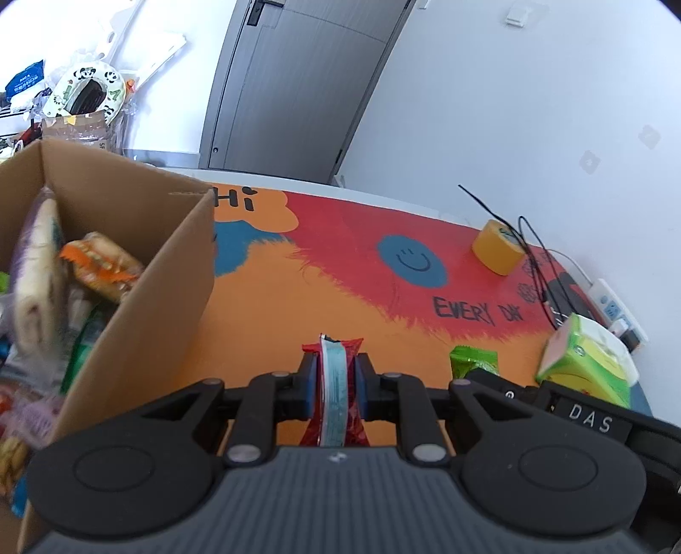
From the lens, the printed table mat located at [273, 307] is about 24.9 cm away.
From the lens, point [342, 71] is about 147.4 cm away.
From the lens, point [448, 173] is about 107.7 cm away.
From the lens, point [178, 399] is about 8.2 cm away.
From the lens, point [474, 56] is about 89.8 cm away.
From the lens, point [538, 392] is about 11.5 cm away.
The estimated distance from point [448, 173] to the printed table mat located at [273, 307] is 104.5 cm.
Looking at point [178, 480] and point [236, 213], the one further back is point [236, 213].
